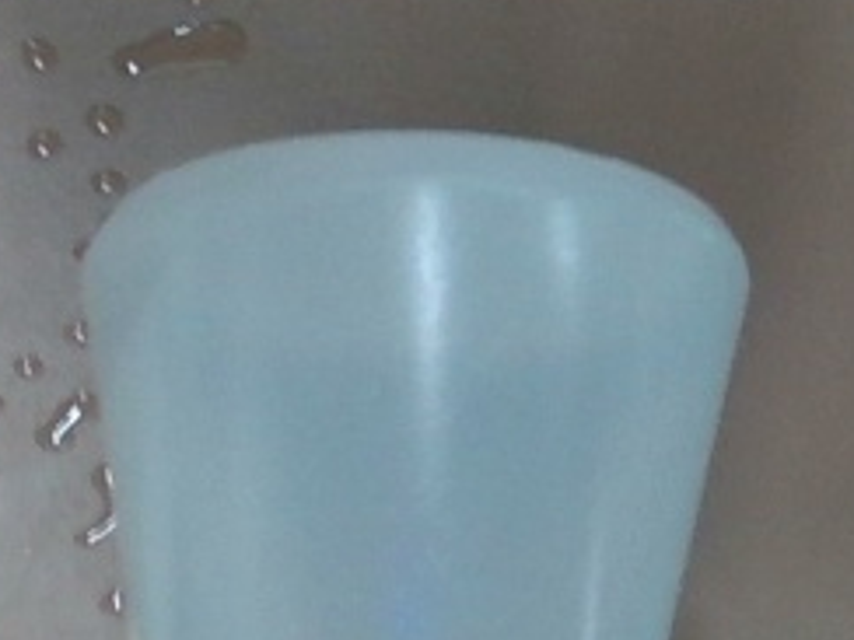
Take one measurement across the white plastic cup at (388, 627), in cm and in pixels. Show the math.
Real span ~ 5.0 cm
Opposite edges: (131, 627), (670, 627)
Span in pixels = 670 - 131 = 539 px
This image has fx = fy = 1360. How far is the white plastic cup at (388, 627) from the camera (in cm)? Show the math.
Depth = focal length * real span / span in pixels = 1360 * 5.0 / 539 = 12.6 cm
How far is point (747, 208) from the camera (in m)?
0.414
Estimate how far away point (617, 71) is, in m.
0.376
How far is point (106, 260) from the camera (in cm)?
12.5
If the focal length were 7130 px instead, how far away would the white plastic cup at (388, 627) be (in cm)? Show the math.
Depth = focal length * real span / span in pixels = 7130 * 5.0 / 539 = 66.1 cm
